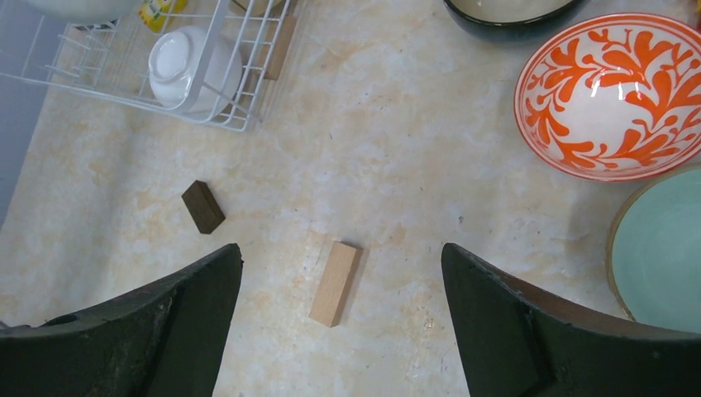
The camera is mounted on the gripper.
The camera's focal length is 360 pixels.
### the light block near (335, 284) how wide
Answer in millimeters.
29 mm

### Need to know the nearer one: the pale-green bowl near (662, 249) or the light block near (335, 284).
the pale-green bowl

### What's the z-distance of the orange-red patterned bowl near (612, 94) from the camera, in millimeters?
264 mm

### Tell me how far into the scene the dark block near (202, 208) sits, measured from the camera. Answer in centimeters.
41.1 cm

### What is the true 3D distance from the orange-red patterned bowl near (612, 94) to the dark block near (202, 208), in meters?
0.404 m

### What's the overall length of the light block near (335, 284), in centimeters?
7.7 cm

